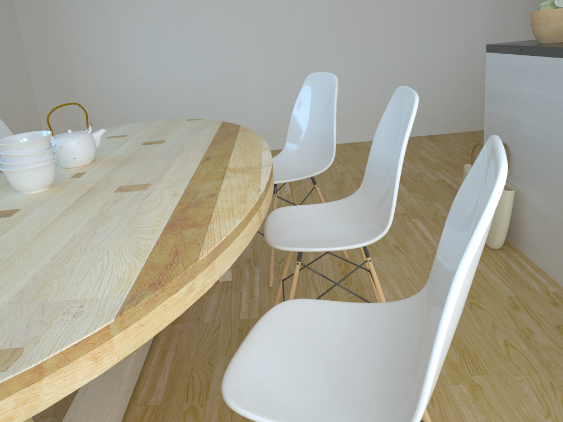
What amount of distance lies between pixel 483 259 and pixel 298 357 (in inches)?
62.4

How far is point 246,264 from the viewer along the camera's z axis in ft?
8.28

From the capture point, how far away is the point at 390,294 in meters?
2.12

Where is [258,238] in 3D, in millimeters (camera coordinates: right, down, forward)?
(-130, 157, 2813)

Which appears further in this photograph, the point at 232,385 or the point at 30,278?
the point at 232,385

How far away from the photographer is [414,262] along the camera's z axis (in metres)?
2.37

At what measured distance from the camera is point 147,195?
127cm

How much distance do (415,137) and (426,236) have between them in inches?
96.2

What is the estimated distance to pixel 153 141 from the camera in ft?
6.54

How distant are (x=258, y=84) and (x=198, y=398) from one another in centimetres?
356

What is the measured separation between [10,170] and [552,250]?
2.04m

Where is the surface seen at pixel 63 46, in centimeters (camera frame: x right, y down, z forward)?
(-204, -153, 453)

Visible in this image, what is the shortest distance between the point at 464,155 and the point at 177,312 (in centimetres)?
371

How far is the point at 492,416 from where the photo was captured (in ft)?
4.76

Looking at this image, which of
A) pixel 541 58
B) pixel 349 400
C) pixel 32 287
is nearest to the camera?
pixel 32 287

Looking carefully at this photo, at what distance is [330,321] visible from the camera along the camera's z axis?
114 centimetres

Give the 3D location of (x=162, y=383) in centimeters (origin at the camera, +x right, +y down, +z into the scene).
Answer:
(-40, 58, 171)

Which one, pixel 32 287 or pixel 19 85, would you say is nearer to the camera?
pixel 32 287

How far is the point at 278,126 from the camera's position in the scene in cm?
483

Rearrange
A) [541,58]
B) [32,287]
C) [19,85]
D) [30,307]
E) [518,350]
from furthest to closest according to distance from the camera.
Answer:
[19,85]
[541,58]
[518,350]
[32,287]
[30,307]

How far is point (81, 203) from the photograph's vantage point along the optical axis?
1.26 meters

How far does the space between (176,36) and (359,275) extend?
3232 mm

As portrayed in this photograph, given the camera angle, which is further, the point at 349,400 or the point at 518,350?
the point at 518,350
